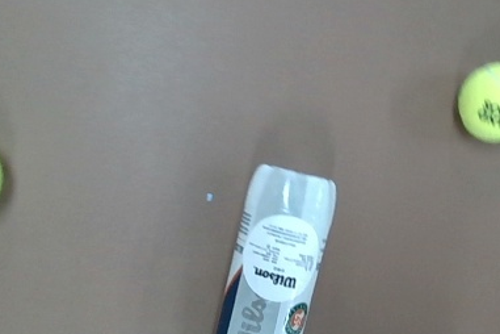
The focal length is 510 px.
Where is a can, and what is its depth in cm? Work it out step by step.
Pixel: (289, 205)
Edges: (224, 288), (310, 308)
Size in pixels = √((310 − 224)² + (308 − 288)²) = 88 px
True size ≈ 7.3 cm
Depth = focal length × true size / size in pixels = 510 × 7.3 / 88 = 42.3 cm
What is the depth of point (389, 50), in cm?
47.2
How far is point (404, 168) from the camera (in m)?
0.489
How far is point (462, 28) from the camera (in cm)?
48.3
